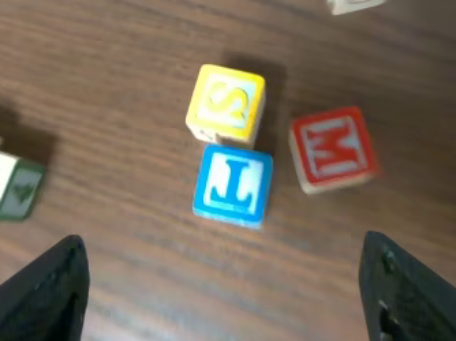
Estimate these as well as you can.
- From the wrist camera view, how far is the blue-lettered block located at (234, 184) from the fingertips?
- 9.4 cm.
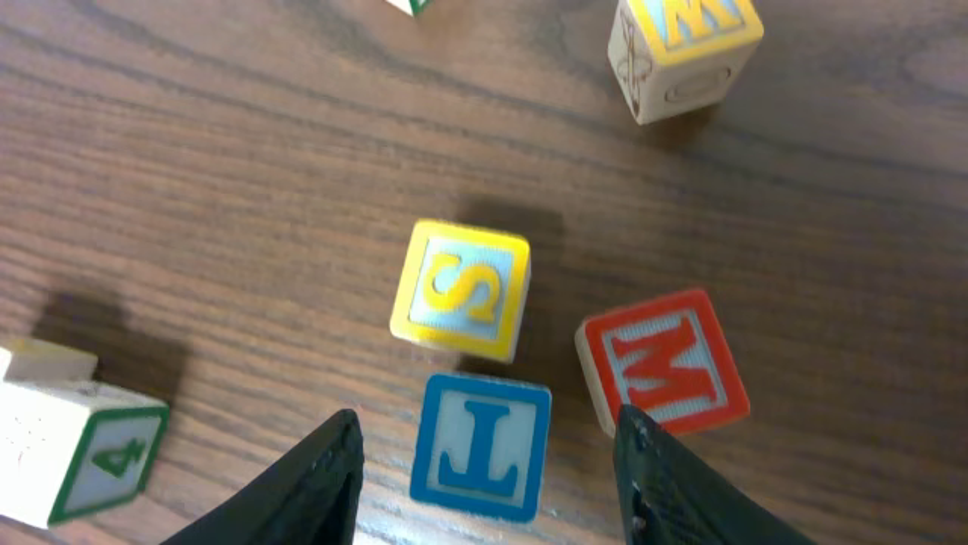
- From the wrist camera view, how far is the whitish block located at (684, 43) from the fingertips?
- 11.5 cm.
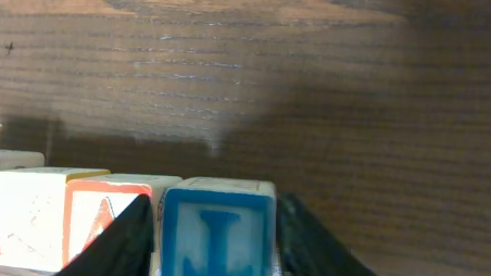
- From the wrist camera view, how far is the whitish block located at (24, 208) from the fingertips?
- 6.1 cm.
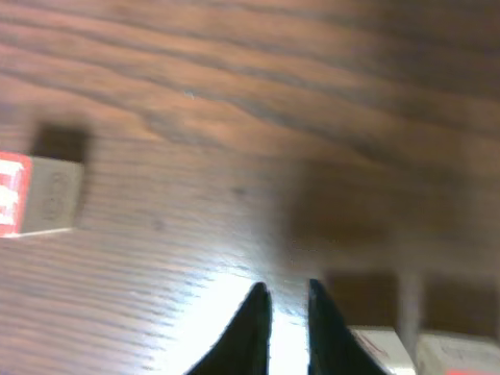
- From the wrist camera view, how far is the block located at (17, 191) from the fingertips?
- 10.4 cm.
